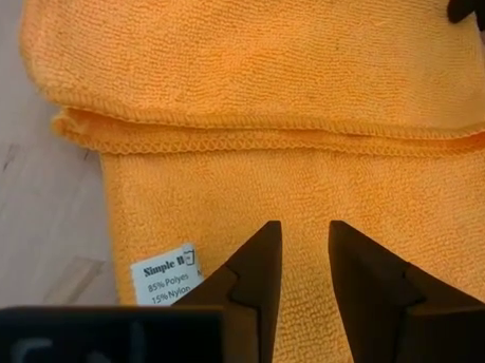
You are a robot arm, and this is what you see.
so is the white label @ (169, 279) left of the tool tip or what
Yep.
